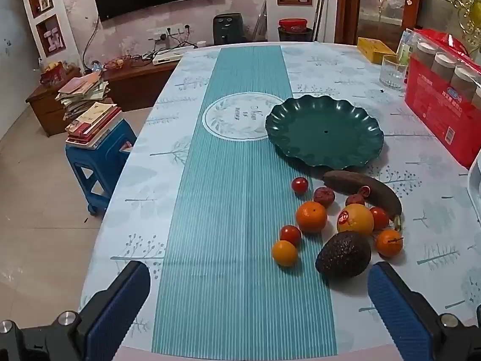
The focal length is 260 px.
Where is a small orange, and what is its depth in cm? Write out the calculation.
Pixel: (312, 217)
Endpoints: (295, 217), (326, 217)
Span in pixels = 326 − 295 = 31 px
Physical span ≈ 4.4 cm
Depth = focal length × physical span / span in pixels = 260 × 4.4 / 31 = 36.9 cm
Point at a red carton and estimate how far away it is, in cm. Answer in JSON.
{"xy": [455, 121], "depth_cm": 42.9}
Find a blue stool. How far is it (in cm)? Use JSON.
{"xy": [105, 161], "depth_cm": 104.1}
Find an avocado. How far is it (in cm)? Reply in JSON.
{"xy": [345, 255], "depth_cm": 29.2}
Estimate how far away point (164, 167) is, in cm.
47.9
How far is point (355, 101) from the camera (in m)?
0.609
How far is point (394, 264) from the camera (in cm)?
33.0
